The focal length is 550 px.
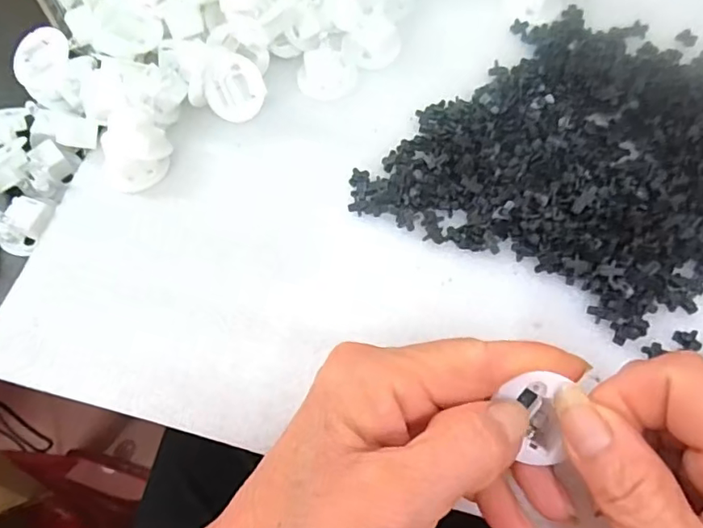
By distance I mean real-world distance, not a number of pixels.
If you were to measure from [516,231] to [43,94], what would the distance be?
0.823 feet

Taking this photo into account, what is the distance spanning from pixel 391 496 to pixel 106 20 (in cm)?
26.7

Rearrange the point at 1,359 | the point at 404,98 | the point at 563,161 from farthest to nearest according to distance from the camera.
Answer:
the point at 404,98
the point at 563,161
the point at 1,359

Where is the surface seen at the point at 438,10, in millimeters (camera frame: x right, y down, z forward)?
(51, -148, 327)

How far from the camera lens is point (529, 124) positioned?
273 mm

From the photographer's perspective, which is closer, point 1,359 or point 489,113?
point 1,359

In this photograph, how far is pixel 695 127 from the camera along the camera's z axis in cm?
26.8

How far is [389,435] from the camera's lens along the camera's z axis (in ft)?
0.538

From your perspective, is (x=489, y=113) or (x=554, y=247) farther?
(x=489, y=113)

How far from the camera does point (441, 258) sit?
0.253 m

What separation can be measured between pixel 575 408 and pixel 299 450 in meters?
0.087

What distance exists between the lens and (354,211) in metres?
0.264

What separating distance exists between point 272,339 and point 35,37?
0.675 feet

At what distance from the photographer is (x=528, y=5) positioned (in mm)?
321

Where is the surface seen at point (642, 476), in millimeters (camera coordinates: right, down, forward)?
(83, 61, 158)

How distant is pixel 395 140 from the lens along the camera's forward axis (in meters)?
0.282

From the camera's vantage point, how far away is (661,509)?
15.2 cm

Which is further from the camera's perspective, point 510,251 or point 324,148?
point 324,148

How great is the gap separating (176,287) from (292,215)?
64mm

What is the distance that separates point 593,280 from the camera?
24.0 centimetres

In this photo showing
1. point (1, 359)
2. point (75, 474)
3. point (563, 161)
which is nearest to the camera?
point (1, 359)

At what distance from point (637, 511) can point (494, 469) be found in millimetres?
41

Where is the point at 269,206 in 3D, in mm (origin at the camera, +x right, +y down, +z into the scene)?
(-40, -28, 269)
